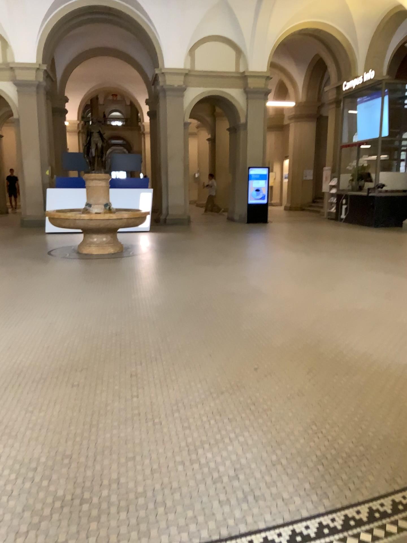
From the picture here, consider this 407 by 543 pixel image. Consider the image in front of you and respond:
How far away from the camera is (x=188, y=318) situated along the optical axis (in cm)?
455

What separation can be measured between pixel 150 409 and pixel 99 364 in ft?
2.65

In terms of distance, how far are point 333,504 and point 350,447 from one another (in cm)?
47

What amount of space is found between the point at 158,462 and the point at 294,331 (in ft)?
7.35

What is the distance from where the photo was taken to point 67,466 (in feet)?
7.26

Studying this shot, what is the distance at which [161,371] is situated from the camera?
3314 millimetres

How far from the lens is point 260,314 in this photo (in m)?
4.68

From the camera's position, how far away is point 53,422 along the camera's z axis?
2605mm

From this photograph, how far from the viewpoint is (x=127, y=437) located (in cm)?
247

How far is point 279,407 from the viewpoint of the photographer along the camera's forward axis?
2.78 m

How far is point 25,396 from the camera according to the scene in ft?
9.52

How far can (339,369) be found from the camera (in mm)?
3338

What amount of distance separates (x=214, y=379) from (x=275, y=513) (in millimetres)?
1326

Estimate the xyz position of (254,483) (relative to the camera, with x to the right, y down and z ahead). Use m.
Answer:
(0.23, 0.99, 2.09)

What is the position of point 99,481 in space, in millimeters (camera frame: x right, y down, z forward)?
(-486, 982, 2102)

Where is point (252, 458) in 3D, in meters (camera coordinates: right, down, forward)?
(0.24, 0.95, 2.28)

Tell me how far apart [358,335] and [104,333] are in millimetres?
2300
